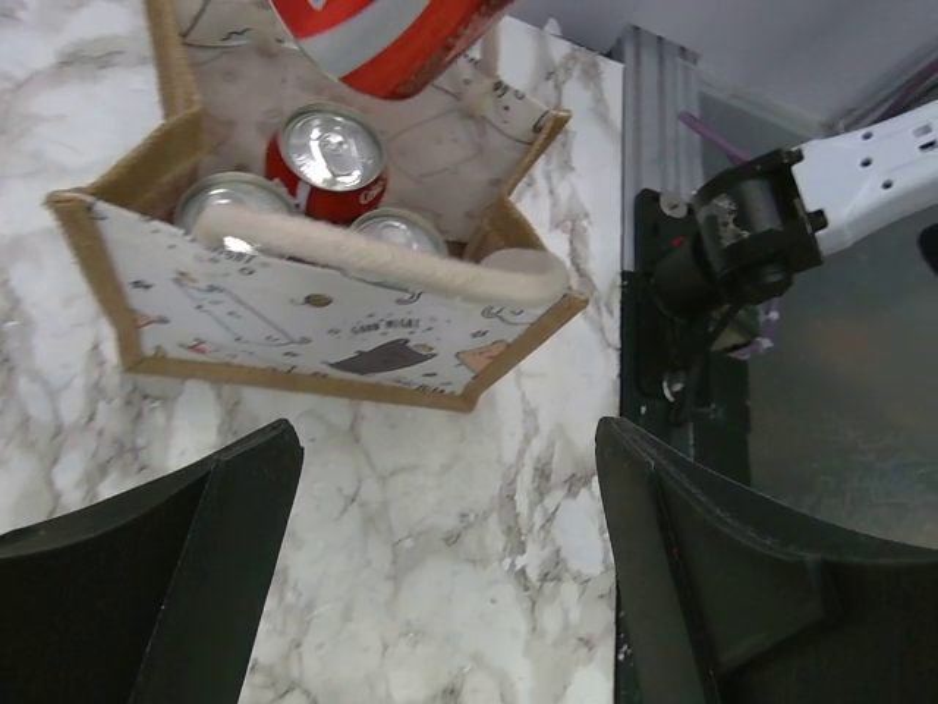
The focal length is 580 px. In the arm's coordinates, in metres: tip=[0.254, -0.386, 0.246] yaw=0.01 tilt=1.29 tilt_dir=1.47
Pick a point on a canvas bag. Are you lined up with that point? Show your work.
Canvas bag: at (295, 314)
Going straight down, the gripper lands at: (329, 526)
Gap right in the picture ≈ -0.038 m
Gap up in the picture ≈ 0.080 m
Picture right, in the arm's axes = (cos(yaw), sin(yaw)) = (cos(0.01), sin(0.01)) = (1.000, 0.010)
Picture up, in the arm's axes = (-sin(yaw), cos(yaw)) = (-0.010, 1.000)
Move = gap right * picture right + gap up * picture up = -0.038 * (1.000, 0.010) + 0.080 * (-0.010, 1.000) = (-0.039, 0.080) m
New position = tip + move = (0.254, -0.386) + (-0.039, 0.080) = (0.215, -0.306) m
Length of the move = sqrt((-0.039)^2 + 0.080^2) = 0.089 m
Lined up (within 0.02 m)? 0.089 >= 0.02, so no
